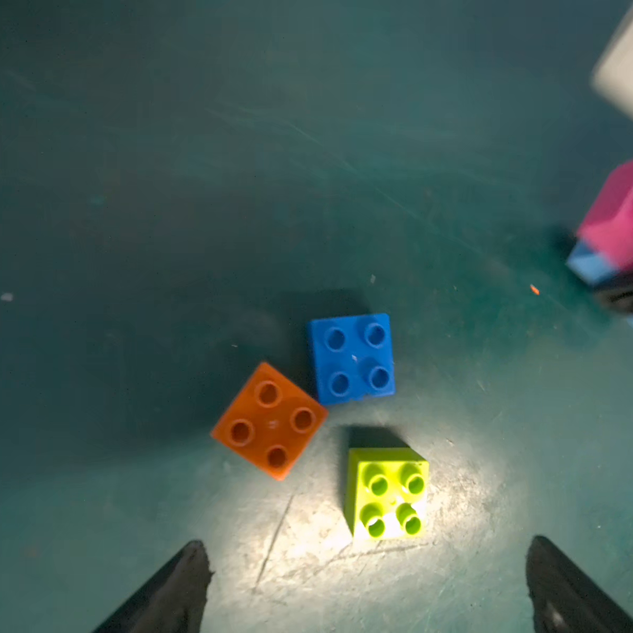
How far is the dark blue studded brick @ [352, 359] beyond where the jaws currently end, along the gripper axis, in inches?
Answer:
2.2
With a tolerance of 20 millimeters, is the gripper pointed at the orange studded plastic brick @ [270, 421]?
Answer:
No.
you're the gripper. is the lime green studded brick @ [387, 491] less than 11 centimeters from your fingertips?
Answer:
Yes.
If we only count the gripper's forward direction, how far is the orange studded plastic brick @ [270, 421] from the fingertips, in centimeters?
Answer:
4.0
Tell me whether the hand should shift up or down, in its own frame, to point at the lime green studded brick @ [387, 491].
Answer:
down
